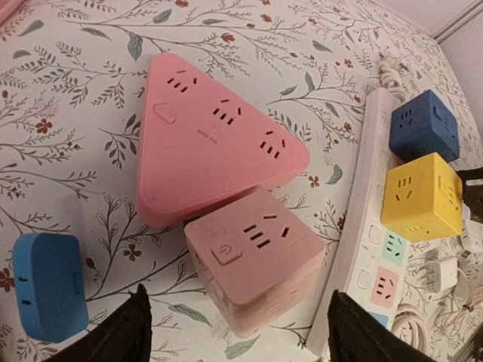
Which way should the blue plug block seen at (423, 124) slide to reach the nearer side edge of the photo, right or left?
right

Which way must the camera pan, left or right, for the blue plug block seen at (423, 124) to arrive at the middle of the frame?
right

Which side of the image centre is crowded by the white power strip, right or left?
right

